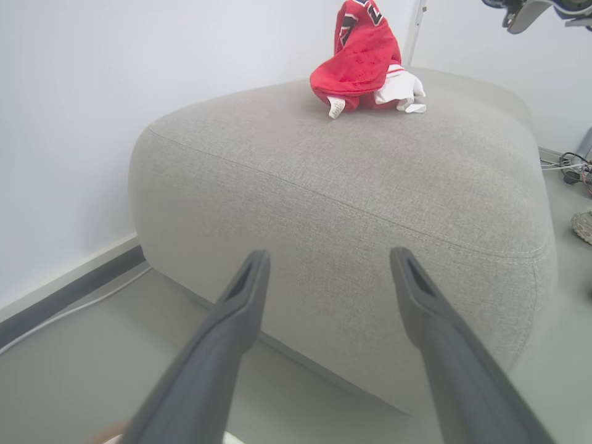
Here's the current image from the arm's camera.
**Question:** What's the camera depth reading for the white wall at (34, 124)? Measure in mm. A rough figure will do. Just the number.
**Answer:** 459

**Question:** How far is the seat at (341, 172) from me, looking through this camera? Measure in mm. A rough figure will do. Just the number.
**Answer:** 312

**Question:** Depth estimate for the spot at pixel (111, 115), please. Measure in mm. A rough figure will do. Just the number.
**Answer:** 543

